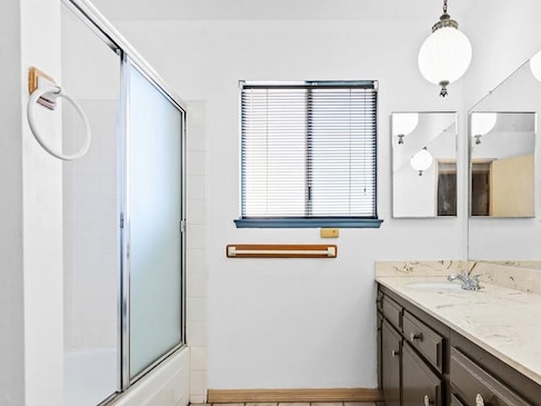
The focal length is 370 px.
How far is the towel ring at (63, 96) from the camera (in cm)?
89.6
